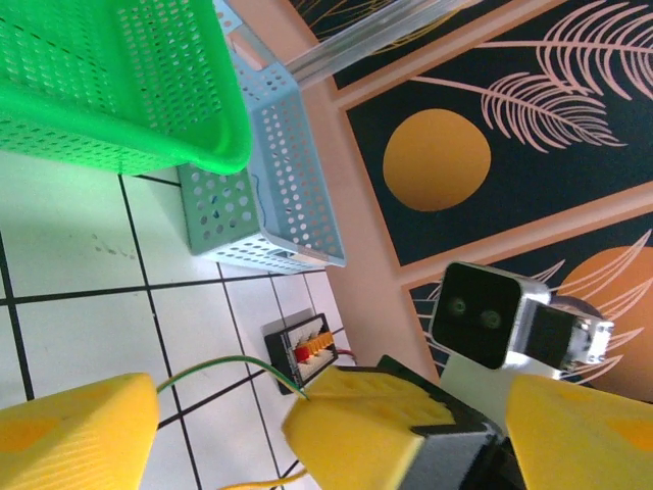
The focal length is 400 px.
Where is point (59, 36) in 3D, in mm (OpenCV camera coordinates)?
(-208, -165, 313)

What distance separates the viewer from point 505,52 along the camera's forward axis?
2.155 feet

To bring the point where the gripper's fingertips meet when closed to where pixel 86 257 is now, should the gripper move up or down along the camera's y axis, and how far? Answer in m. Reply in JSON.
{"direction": "up", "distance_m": 0.027}

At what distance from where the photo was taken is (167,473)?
0.904 feet

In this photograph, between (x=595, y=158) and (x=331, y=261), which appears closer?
(x=331, y=261)

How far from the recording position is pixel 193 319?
1.151 ft

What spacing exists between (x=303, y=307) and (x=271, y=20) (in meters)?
0.46

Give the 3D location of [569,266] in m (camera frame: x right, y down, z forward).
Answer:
(0.379, 0.030, 0.619)

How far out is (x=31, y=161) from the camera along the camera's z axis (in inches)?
10.30

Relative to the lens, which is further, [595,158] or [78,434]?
[595,158]

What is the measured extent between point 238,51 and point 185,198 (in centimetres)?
22.9

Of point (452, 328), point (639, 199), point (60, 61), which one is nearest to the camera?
point (452, 328)

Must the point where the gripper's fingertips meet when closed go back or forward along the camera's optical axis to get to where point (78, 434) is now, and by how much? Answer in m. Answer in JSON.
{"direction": "back", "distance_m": 0.029}

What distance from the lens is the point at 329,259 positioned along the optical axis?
466mm

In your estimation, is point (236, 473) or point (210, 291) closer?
point (236, 473)

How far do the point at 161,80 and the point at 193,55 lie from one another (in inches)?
1.40

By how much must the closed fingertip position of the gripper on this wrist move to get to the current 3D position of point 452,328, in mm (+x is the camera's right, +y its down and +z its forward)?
(58, 3, 93)

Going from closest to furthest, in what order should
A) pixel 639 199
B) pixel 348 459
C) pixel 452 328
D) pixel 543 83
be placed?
pixel 348 459, pixel 452 328, pixel 639 199, pixel 543 83

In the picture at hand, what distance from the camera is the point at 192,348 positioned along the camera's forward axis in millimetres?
338

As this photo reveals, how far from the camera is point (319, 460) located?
122mm

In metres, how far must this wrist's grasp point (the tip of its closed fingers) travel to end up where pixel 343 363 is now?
0.54

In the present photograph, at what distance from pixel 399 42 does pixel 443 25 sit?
78 millimetres

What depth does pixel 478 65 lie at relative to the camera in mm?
672

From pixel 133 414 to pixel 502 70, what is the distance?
0.74m

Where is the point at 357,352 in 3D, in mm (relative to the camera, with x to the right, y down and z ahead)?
(60, 190, 728)

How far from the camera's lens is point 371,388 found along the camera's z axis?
152 millimetres
